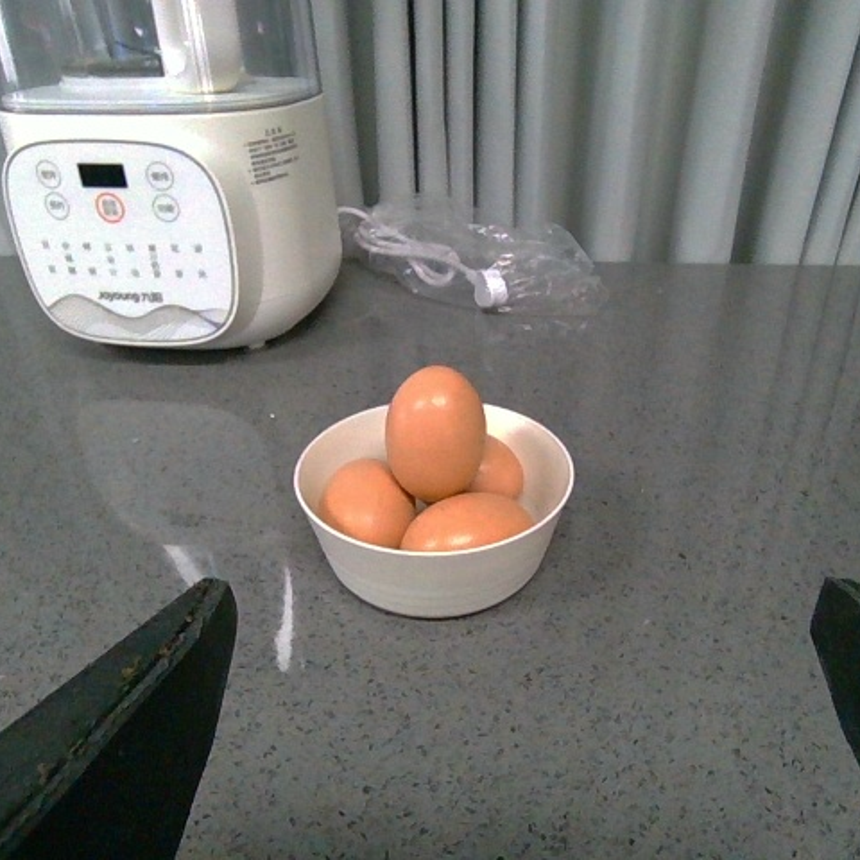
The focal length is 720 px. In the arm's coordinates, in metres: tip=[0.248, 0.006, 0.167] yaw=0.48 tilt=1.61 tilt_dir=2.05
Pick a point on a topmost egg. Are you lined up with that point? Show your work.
Topmost egg: pixel (438, 425)
Spot straight below the gripper: below the picture
Gap right in the picture ≈ -0.017 m
Gap up in the picture ≈ 0.179 m
Picture right, in the arm's axes = (cos(yaw), sin(yaw)) = (cos(0.48), sin(0.48)) = (0.887, 0.462)
Picture up, in the arm's axes = (-sin(yaw), cos(yaw)) = (-0.462, 0.887)
Move = gap right × picture right + gap up × picture up = -0.017 × (0.887, 0.462) + 0.179 × (-0.462, 0.887) = (-0.098, 0.151) m
New position = tip + move = (0.248, 0.006) + (-0.098, 0.151) = (0.150, 0.157) m
Distance to move = √((-0.098)² + 0.151²) = 0.180 m
Lined up (within 0.02 m)? 0.180 ≥ 0.02, so no
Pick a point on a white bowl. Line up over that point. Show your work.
White bowl: pixel (470, 581)
Spot straight below the gripper: below the picture
Gap right in the picture ≈ -0.004 m
Gap up in the picture ≈ 0.139 m
Picture right, in the arm's axes = (cos(yaw), sin(yaw)) = (cos(0.48), sin(0.48)) = (0.887, 0.462)
Picture up, in the arm's axes = (-sin(yaw), cos(yaw)) = (-0.462, 0.887)
Move = gap right × picture right + gap up × picture up = -0.004 × (0.887, 0.462) + 0.139 × (-0.462, 0.887) = (-0.068, 0.121) m
New position = tip + move = (0.248, 0.006) + (-0.068, 0.121) = (0.180, 0.127) m
Distance to move = √((-0.068)² + 0.121²) = 0.139 m
Lined up before the move (within 0.02 m)? 0.139 ≥ 0.02, so no
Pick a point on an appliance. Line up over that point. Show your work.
Appliance: pixel (167, 178)
Spot straight below the gripper: below the picture
Gap right in the picture ≈ -0.183 m
Gap up in the picture ≈ 0.374 m
Picture right, in the arm's axes = (cos(yaw), sin(yaw)) = (cos(0.48), sin(0.48)) = (0.887, 0.462)
Picture up, in the arm's axes = (-sin(yaw), cos(yaw)) = (-0.462, 0.887)
Move = gap right × picture right + gap up × picture up = -0.183 × (0.887, 0.462) + 0.374 × (-0.462, 0.887) = (-0.335, 0.247) m
New position = tip + move = (0.248, 0.006) + (-0.335, 0.247) = (-0.087, 0.253) m
Distance to move = √((-0.335)² + 0.247²) = 0.416 m
Lined up before the move (within 0.02 m)? 0.416 ≥ 0.02, so no
